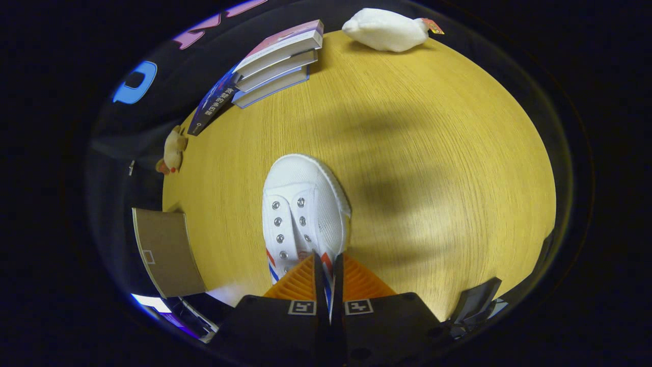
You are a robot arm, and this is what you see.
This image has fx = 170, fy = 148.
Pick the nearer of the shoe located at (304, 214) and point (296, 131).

shoe located at (304, 214)

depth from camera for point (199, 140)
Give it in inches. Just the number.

14.2

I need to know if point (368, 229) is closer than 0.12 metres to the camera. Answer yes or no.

no

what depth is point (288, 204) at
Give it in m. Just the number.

0.156

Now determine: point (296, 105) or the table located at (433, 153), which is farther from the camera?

point (296, 105)

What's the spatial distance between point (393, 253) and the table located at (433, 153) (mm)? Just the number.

129

